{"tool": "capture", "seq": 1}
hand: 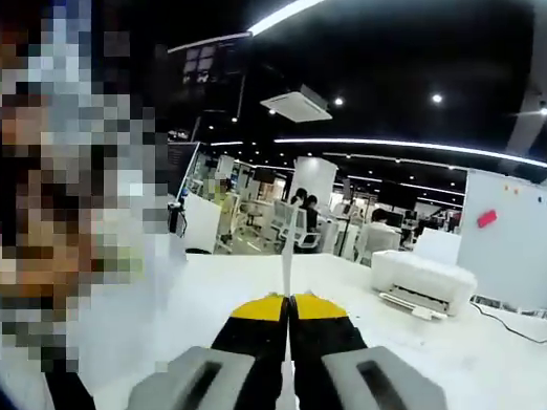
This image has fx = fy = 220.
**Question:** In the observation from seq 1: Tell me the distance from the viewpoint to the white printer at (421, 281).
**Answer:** 61 cm.

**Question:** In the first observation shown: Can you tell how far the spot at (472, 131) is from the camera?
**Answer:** 237 cm.

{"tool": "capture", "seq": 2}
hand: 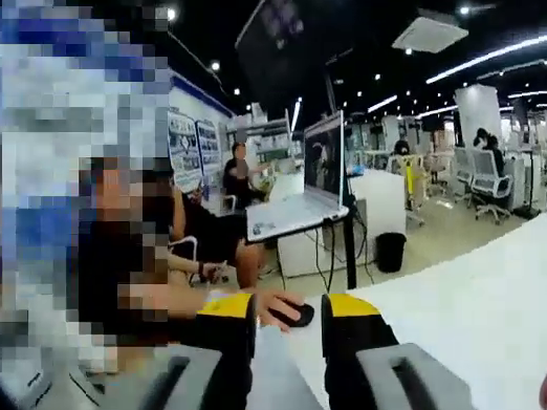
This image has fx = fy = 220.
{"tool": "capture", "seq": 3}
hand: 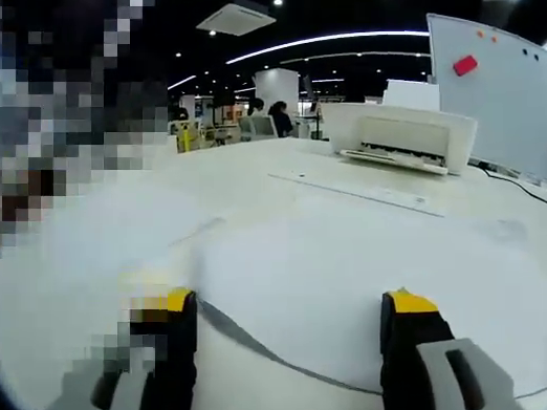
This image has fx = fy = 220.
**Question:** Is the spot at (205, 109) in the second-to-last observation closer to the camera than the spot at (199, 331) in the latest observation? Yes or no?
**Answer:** No.

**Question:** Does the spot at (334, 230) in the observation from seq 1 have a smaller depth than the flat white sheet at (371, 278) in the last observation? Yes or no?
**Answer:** No.

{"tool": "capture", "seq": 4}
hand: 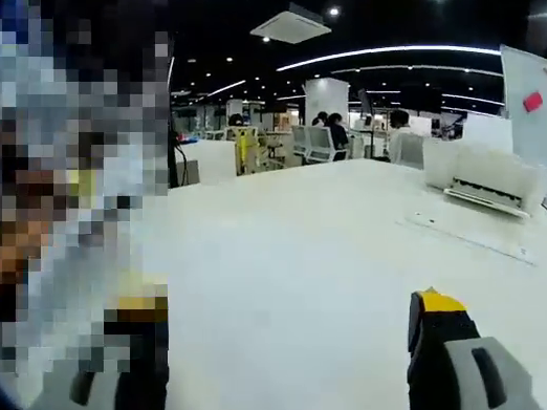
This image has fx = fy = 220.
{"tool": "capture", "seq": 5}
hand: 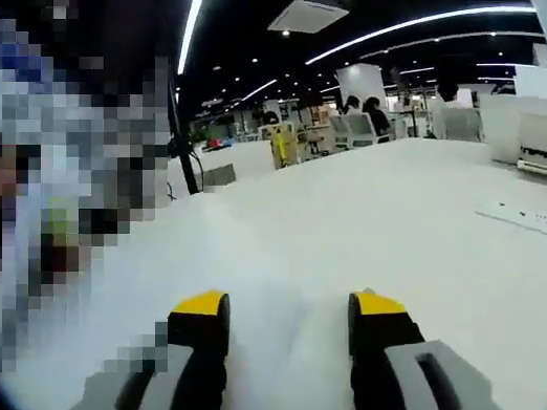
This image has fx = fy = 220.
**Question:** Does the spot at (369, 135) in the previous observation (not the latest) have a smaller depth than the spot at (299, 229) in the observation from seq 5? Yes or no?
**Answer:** No.

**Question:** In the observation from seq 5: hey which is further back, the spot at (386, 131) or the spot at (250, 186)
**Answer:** The spot at (386, 131).

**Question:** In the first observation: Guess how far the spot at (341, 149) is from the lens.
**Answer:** 507 cm.

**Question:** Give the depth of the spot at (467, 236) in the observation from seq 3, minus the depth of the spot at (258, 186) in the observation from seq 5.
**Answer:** -26 cm.

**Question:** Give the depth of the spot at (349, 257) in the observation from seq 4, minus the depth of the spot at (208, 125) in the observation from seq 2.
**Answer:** -340 cm.

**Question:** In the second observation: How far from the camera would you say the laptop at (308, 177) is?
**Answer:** 79 cm.

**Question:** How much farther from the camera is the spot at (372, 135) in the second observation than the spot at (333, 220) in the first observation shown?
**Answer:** 81 cm.

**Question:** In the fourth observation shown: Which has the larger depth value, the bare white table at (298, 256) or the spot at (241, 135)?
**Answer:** The spot at (241, 135).

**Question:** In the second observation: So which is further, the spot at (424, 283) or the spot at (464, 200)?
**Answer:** The spot at (464, 200).

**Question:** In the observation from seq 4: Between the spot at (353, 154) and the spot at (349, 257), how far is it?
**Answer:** 332 cm.

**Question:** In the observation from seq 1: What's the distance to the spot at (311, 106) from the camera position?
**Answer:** 318 cm.

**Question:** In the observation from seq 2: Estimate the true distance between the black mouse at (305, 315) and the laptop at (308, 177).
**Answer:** 52 cm.

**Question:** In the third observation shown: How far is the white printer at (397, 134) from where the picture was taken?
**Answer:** 48 cm.

